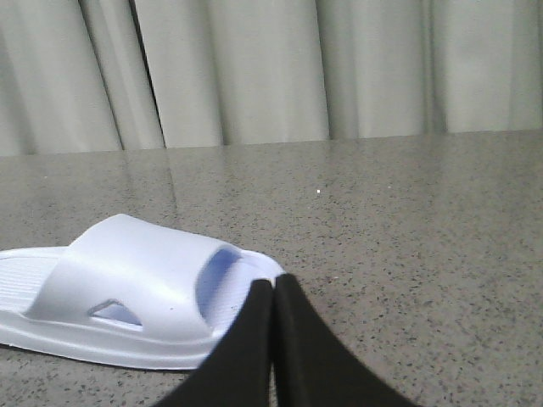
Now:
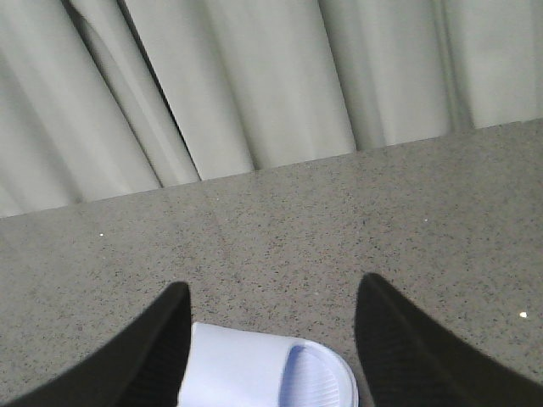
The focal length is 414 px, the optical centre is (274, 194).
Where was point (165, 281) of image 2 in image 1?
[101, 213]
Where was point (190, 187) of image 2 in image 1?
[153, 151]
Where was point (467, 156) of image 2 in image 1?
[437, 149]
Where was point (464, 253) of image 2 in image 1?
[424, 211]
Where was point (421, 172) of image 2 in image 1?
[390, 156]
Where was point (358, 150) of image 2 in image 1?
[331, 139]
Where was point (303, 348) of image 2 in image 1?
[238, 257]
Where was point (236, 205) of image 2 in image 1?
[197, 166]
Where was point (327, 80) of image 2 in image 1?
[311, 61]
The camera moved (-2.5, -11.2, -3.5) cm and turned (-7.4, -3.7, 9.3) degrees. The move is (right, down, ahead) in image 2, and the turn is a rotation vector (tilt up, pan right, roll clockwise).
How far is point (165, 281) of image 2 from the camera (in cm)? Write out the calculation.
Match in image 1: (101, 213)
Lens distortion: small
Corrected for the turn = (101, 213) rotated by (7.4, 3.7, -9.3) degrees = (133, 185)
Shift in y = 185 - 281 = -96 px
Pixels from centre = 185 - 194 = -9 px
Depth = (focal length * move down - pixels from centre * move ahead) / shift = (414 * (-11.2) - (-9) * (-3.5)) / (-96) = (-4636.8 - 31.5) / (-96) = -4668.3 / (-96) = 48.6 cm
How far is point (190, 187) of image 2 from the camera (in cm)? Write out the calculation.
Match in image 1: (153, 151)
Lens distortion: small
Corrected for the turn = (153, 151) rotated by (7.4, 3.7, -9.3) degrees = (170, 116)
Shift in y = 116 - 187 = -71 px
Pixels from centre = 116 - 194 = -78 px
Depth = (focal length * move down - pixels from centre * move ahead) / shift = (414 * (-11.2) - (-78) * (-3.5)) / (-71) = (-4636.8 - 273) / (-71) = -4909.8 / (-71) = 69.2 cm
